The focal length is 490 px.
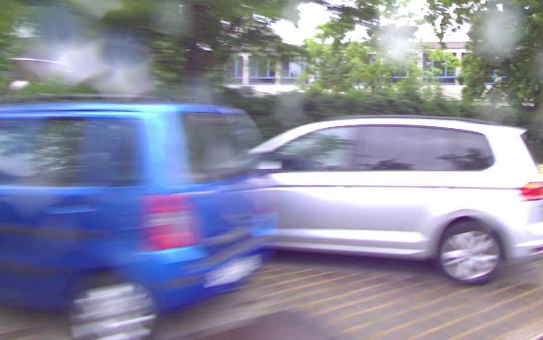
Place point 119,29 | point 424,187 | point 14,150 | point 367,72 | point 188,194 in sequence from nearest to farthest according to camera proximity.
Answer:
point 188,194 → point 14,150 → point 424,187 → point 119,29 → point 367,72

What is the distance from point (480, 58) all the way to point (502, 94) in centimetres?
179

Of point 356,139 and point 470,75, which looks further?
point 470,75

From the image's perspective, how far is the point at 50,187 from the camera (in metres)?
3.65

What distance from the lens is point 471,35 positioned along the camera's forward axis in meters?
18.1

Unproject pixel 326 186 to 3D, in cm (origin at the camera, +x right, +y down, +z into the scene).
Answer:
(59, 16, 516)

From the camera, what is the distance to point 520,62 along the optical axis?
20.2 meters

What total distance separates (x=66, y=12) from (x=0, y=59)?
12.5m

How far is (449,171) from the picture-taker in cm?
472

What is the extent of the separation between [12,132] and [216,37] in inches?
238

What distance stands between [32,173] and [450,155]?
365 centimetres

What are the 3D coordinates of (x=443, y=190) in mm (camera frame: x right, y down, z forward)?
(1727, 199, 4751)

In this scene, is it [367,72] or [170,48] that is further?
[367,72]

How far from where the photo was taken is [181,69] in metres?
10.7

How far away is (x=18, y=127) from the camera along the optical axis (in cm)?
377

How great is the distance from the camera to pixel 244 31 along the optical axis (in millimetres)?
10088

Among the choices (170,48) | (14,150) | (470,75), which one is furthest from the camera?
(470,75)

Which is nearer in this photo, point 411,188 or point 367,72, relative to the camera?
point 411,188

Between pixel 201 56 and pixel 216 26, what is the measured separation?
722 millimetres

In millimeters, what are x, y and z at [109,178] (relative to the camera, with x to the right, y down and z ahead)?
(-1024, 47, 3327)

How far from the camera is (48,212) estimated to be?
3.54 m

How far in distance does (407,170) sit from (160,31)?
17.9 feet

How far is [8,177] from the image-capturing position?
12.1 feet
